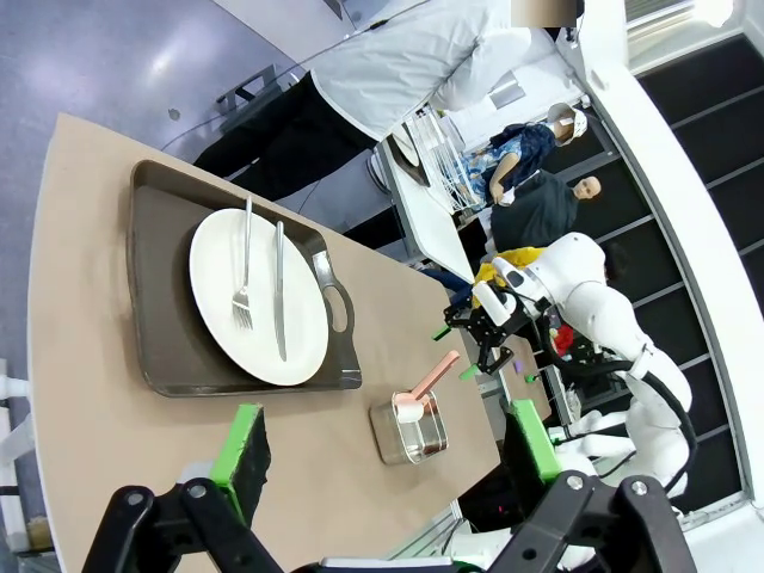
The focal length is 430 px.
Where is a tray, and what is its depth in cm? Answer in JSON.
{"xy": [184, 364], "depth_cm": 43.3}
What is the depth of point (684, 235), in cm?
311.7
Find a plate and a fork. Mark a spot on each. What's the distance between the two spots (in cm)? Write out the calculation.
Plate: at (216, 267), depth ≈ 51.2 cm
Fork: at (242, 315), depth ≈ 52.6 cm
Offset across the image ≈ 6.7 cm
Depth offset = 52.6 − 51.2 = 1.4 cm
Distance = √(offset across the image² + depth offset²) = √(6.7² + 1.4²) = 6.8 cm
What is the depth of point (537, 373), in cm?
267.2
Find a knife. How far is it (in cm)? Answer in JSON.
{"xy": [279, 226], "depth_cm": 64.1}
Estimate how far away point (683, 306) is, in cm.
318.7
